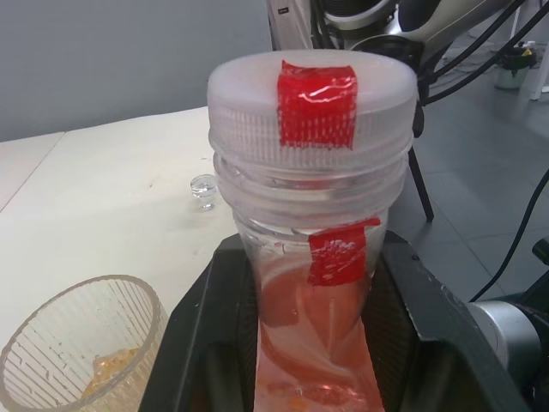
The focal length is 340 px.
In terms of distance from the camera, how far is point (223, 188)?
65 millimetres

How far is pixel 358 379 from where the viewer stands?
84 mm

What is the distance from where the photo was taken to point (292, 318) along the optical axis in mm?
73

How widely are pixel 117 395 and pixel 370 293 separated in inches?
4.71

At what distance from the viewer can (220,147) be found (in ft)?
0.20

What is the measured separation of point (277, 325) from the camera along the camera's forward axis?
7.7 centimetres

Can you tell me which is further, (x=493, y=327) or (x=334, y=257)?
(x=493, y=327)

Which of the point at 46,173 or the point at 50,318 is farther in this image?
the point at 46,173

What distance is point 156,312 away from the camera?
15.7cm

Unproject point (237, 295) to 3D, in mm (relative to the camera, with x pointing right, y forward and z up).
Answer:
(-7, 63, -17)

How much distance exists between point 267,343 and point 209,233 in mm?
257

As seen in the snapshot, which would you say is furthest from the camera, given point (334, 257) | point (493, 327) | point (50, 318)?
point (493, 327)

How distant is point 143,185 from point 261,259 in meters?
0.39

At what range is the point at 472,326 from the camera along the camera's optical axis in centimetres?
5.8

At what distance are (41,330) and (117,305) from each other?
3.6 centimetres

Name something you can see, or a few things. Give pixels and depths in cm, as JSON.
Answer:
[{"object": "juice bottle", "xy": [310, 284], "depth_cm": 6.7}]

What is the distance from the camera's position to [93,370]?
17.9 cm

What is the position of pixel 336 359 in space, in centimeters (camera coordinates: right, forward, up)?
(1.4, 7.9, -3.6)
